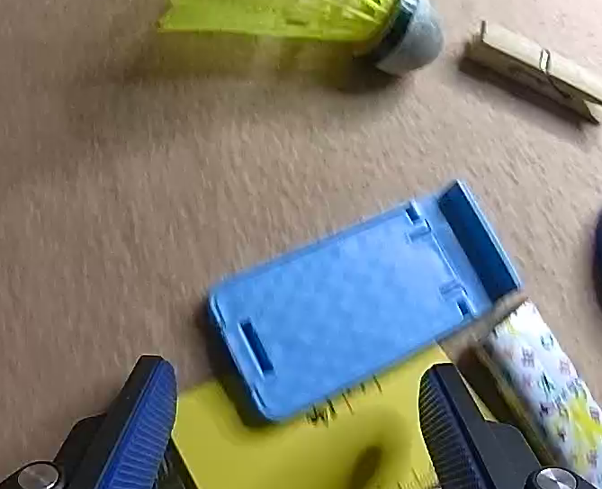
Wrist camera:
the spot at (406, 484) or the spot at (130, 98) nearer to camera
The spot at (406, 484).
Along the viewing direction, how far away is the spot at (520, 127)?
Roughly 17.3 cm.
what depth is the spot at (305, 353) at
Roughly 13.0 cm.
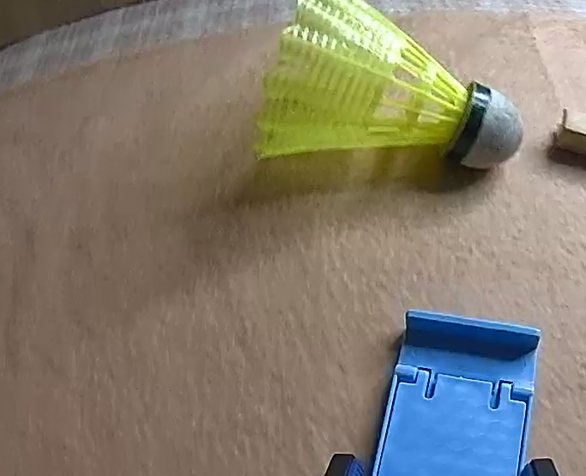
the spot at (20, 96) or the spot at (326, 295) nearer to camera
The spot at (326, 295).
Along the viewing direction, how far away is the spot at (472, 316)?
Roughly 14.0 cm.
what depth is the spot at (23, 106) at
Roughly 23.3 cm.
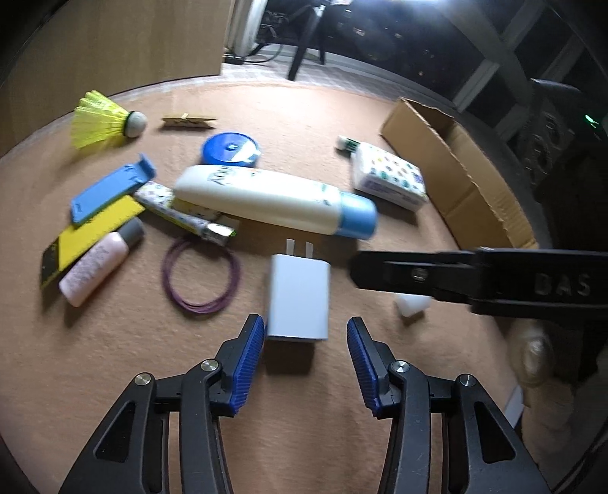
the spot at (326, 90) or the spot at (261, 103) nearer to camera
The spot at (261, 103).
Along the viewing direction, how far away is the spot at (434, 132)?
Roughly 20.9 cm.
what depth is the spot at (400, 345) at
Roughly 15.7 cm.
